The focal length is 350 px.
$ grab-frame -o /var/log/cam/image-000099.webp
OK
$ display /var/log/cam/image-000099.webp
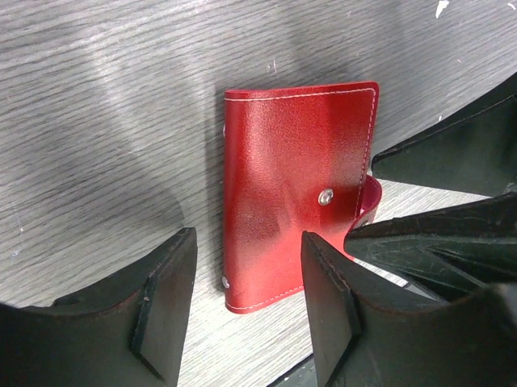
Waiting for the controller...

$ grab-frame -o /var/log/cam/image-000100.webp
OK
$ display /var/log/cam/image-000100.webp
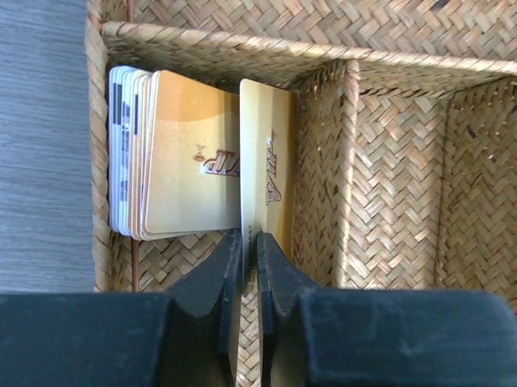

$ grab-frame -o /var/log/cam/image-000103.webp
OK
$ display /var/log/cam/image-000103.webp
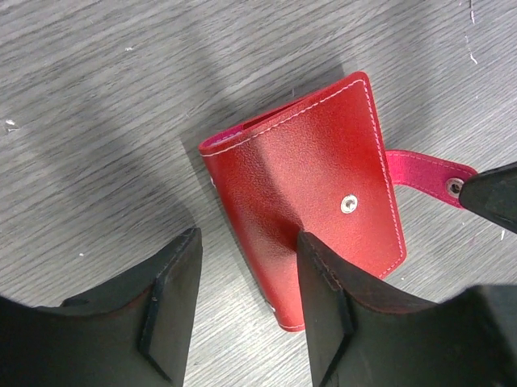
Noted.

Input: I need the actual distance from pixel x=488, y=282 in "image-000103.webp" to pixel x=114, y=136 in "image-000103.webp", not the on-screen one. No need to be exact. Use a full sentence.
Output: The segment joining pixel x=488, y=282 in "image-000103.webp" and pixel x=114, y=136 in "image-000103.webp" has a length of 30 cm.
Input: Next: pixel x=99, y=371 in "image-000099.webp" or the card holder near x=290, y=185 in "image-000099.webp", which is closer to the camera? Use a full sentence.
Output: Of pixel x=99, y=371 in "image-000099.webp" and the card holder near x=290, y=185 in "image-000099.webp", the lower depth value goes to pixel x=99, y=371 in "image-000099.webp".
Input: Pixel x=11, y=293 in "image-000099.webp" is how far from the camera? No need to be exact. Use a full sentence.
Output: From the lens, pixel x=11, y=293 in "image-000099.webp" is about 13 cm away.
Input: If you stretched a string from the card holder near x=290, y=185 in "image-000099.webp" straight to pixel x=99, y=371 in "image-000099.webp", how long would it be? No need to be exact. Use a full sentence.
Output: The segment joining the card holder near x=290, y=185 in "image-000099.webp" and pixel x=99, y=371 in "image-000099.webp" has a length of 11 cm.
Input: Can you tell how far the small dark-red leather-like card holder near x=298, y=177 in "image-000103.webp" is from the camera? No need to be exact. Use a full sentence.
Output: The small dark-red leather-like card holder near x=298, y=177 in "image-000103.webp" sits 14 cm from the camera.
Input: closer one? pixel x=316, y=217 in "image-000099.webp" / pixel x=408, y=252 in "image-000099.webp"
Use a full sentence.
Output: The nearer to the camera, of pixel x=316, y=217 in "image-000099.webp" and pixel x=408, y=252 in "image-000099.webp", is pixel x=408, y=252 in "image-000099.webp".
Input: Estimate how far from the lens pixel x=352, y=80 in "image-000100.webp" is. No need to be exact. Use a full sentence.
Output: Pixel x=352, y=80 in "image-000100.webp" has a depth from the camera of 12 cm.
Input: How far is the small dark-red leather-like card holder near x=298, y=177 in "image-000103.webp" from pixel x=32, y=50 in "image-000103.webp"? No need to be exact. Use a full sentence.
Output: The small dark-red leather-like card holder near x=298, y=177 in "image-000103.webp" and pixel x=32, y=50 in "image-000103.webp" are 10 cm apart.
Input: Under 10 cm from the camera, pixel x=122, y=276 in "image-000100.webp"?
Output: no
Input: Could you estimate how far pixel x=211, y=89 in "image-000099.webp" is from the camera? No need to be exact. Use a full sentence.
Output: The picture puts pixel x=211, y=89 in "image-000099.webp" at a depth of 14 cm.
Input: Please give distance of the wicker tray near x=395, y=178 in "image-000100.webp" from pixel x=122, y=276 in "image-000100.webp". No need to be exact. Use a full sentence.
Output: The distance from the wicker tray near x=395, y=178 in "image-000100.webp" to pixel x=122, y=276 in "image-000100.webp" is 15 cm.
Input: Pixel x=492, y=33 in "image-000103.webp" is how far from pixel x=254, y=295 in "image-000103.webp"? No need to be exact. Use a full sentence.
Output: As the crow flies, pixel x=254, y=295 in "image-000103.webp" to pixel x=492, y=33 in "image-000103.webp" is 19 cm.
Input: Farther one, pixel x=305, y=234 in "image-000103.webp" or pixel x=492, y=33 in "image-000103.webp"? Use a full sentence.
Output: For pixel x=305, y=234 in "image-000103.webp" versus pixel x=492, y=33 in "image-000103.webp", the deeper object is pixel x=492, y=33 in "image-000103.webp".
